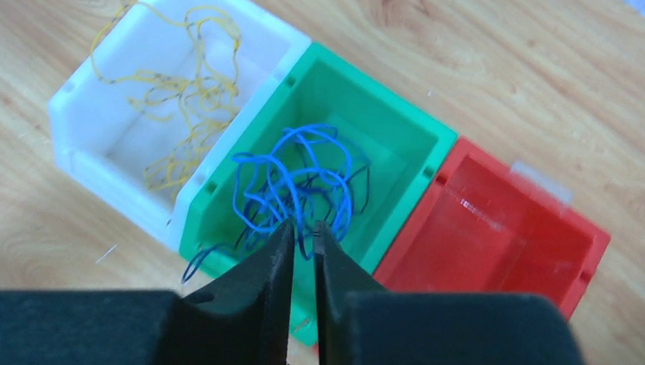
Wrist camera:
* **the point at 534,254 distance from lens:** 29 centimeters
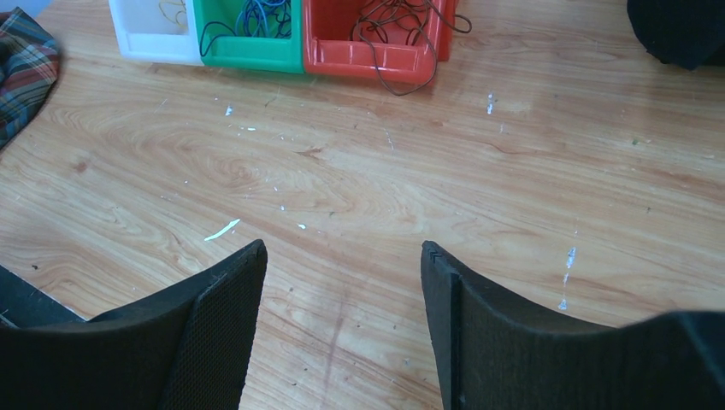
* **the point at 37,201 distance from lens:** 38 centimeters
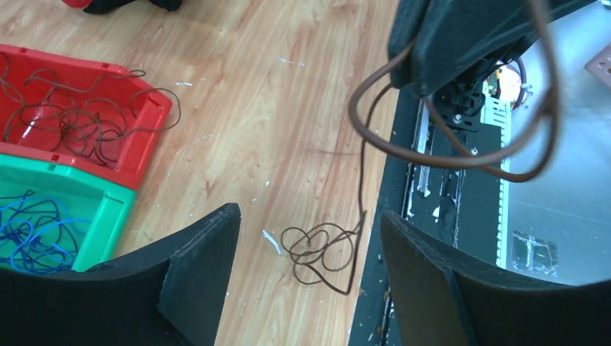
* **the point at 333,275 distance from lens:** 35 centimeters
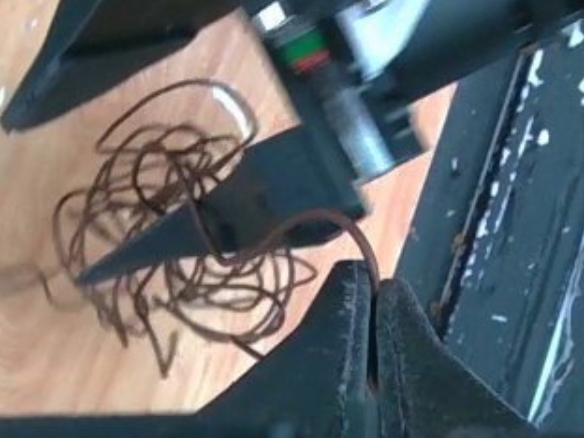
* **the point at 566,62 distance from lens:** 45 centimeters
